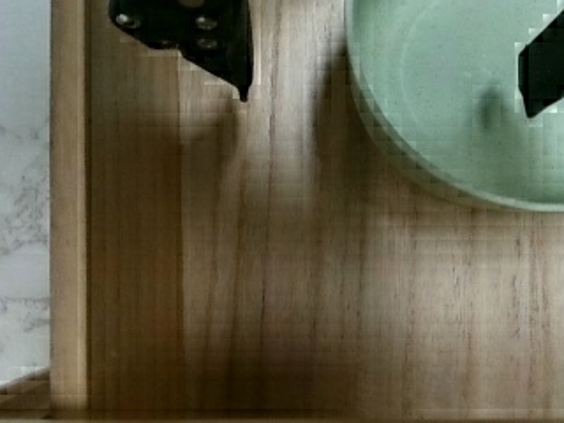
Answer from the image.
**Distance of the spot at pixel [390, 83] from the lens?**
20.3 centimeters

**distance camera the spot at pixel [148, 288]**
16.8 centimeters

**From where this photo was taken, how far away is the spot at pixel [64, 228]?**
12.6 centimeters

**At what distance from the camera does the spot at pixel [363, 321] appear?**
20.1 centimeters

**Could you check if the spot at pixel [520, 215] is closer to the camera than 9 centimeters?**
no

